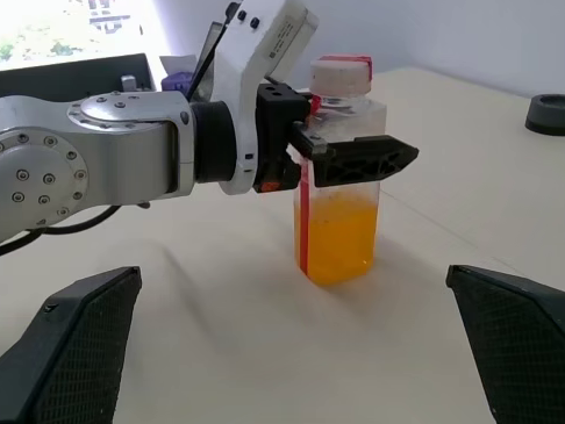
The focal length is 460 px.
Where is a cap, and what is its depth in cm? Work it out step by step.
Position in the image: (338, 74)
Edge pixels: (312, 76), (371, 76)
Apparent span = 371 − 312 = 59 px
Actual span ≈ 3.7 cm
Distance from the camera = focal length × actual span ÷ apparent span = 460 × 3.7 ÷ 59 = 28.8 cm
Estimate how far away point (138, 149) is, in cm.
23.9
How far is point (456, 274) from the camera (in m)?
0.101
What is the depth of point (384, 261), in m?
0.375
